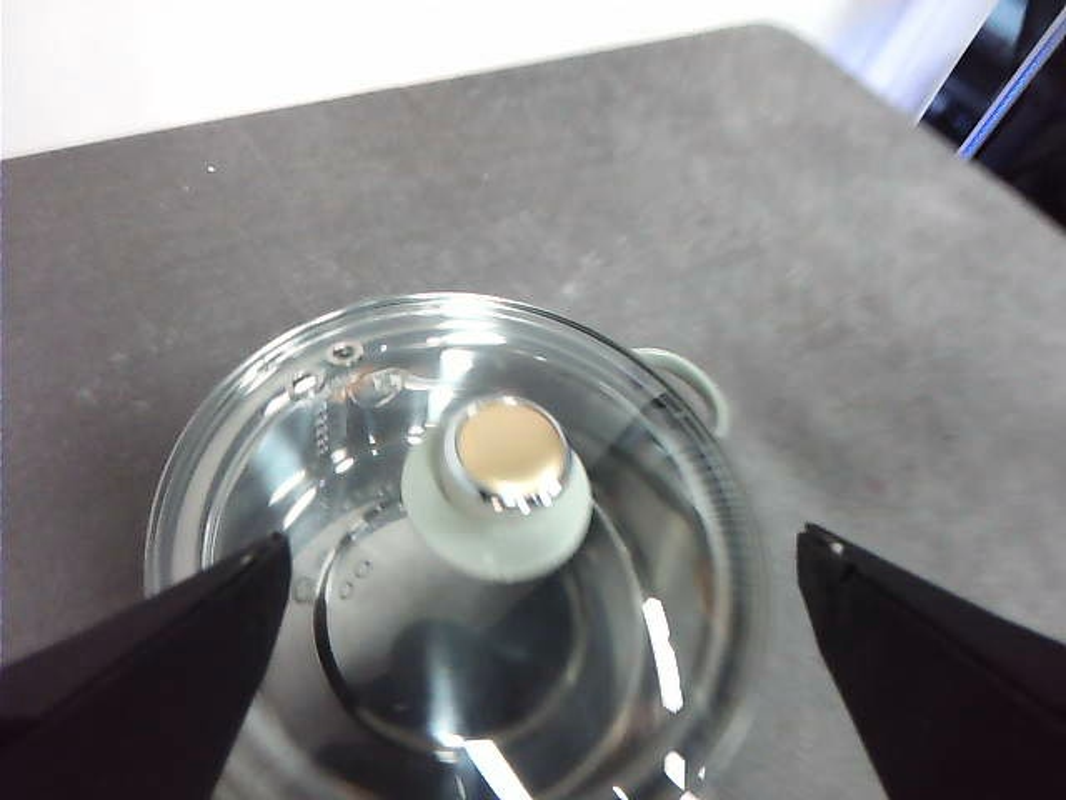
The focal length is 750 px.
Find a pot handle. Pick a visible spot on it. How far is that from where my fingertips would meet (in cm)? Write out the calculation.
Where the fingertips would meet: pixel (544, 554), depth: about 13.3 cm
Pot handle: pixel (668, 362), depth: about 40.5 cm
Ahead = object depth - fingertip depth = 40.5 - 13.3 = 27.2 cm
Right of the fingertips: about 6.6 cm
Down from the fingertips: about -4.8 cm
Total distance = sqrt(ahead^2 + right^2 + down^2) = sqrt(27.2^2 + 6.6^2 + (-4.8)^2) = 28.4 cm
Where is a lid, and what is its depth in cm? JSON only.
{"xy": [523, 615], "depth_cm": 40.0}
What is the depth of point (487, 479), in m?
0.255
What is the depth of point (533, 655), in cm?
38.7
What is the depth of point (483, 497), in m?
0.254
